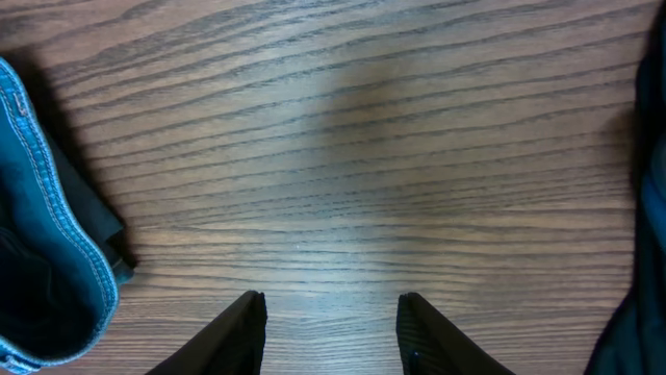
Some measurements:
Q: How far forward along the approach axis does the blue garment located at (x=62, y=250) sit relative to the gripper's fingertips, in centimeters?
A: 8.0 cm.
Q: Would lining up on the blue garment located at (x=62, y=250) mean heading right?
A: Nope.
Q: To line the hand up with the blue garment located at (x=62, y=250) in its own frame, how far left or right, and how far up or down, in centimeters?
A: Left: 14.8 cm, down: 3.8 cm.
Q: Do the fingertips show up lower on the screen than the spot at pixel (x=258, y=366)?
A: Nope.
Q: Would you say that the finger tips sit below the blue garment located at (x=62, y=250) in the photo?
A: Yep.
